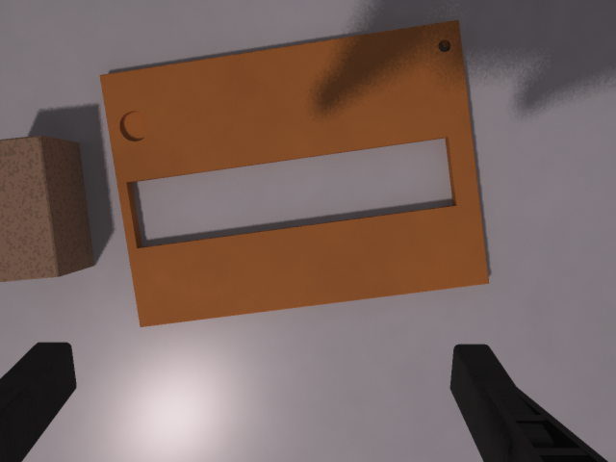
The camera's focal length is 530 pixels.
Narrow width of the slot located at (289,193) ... 3.7 cm
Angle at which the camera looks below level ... 85 degrees
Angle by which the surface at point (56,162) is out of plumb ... 0 degrees
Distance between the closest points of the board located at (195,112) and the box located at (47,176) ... 2.1 cm
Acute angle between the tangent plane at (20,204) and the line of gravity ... 90 degrees
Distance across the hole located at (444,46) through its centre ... 0.6 cm
